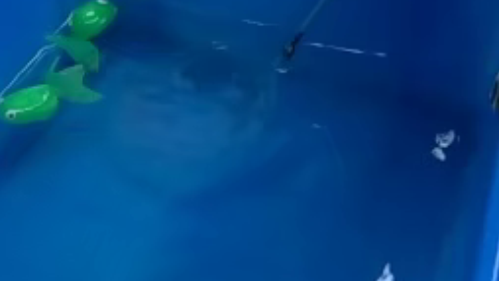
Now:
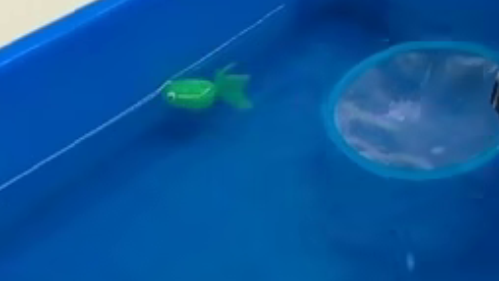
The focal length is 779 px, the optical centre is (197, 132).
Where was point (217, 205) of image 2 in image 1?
out of view
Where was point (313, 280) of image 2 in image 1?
out of view
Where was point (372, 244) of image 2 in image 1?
out of view
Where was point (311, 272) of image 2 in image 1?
out of view
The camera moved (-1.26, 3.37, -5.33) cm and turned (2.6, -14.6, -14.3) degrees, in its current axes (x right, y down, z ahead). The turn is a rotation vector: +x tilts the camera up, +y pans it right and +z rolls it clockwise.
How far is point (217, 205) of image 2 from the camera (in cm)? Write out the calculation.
Match in image 1: out of view, so can't triangulate
Depth by eye ≈ 29.0 cm
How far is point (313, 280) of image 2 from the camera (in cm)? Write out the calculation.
Match in image 1: out of view, so can't triangulate
Depth by eye ≈ 26.4 cm
